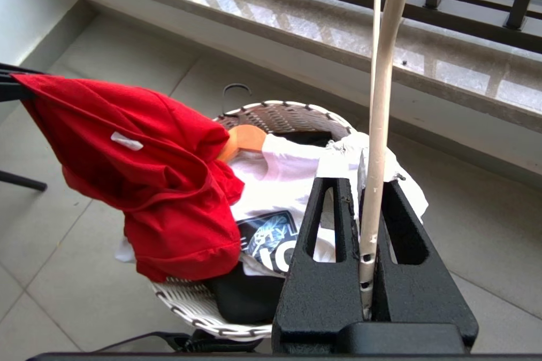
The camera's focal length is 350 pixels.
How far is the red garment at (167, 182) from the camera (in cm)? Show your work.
Real size: about 27.2 cm
Edge pixels: (84, 79), (234, 266)
Size in pixels = sqrt((234 - 84)^2 + (266 - 79)^2) = 240 px
Distance from the camera = focal length * real size / size in pixels = 350 * 27.2 / 240 = 39.7 cm
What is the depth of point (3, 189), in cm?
110.0
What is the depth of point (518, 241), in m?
0.687
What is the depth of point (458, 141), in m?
0.714
